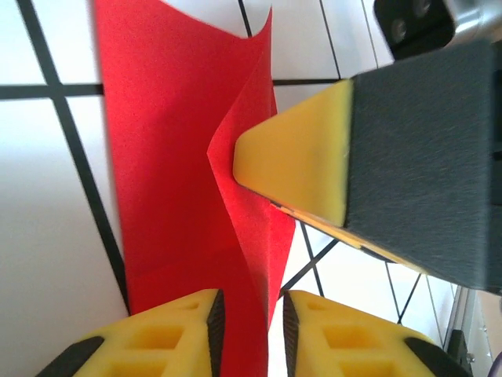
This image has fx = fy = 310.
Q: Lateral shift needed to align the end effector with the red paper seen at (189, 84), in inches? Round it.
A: I'd say 1 inch to the left.
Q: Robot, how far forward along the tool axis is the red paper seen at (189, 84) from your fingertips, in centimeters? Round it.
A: Approximately 6 centimeters.
